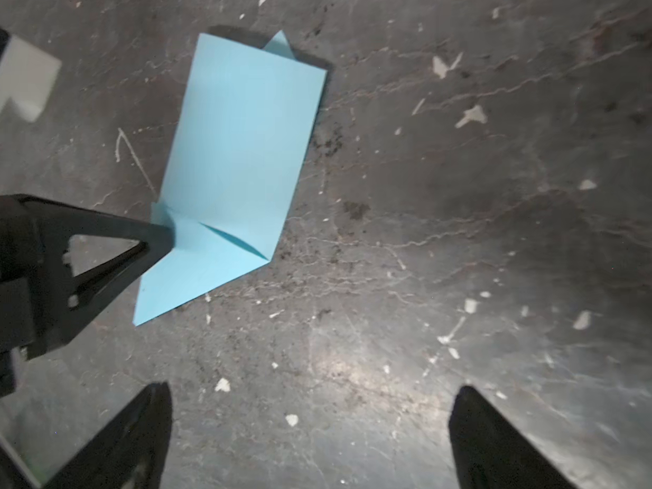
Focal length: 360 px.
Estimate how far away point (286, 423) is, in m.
0.194
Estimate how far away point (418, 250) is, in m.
0.157
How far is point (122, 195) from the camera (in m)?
0.276
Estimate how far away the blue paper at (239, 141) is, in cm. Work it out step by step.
Actual span ≈ 15.0 cm
Edge pixels: (197, 297), (265, 47)
Span in the image = √((265 − 197)² + (297 − 47)²) = 259 px
Depth = focal length × actual span ÷ span in the image = 360 × 15.0 ÷ 259 = 20.8 cm
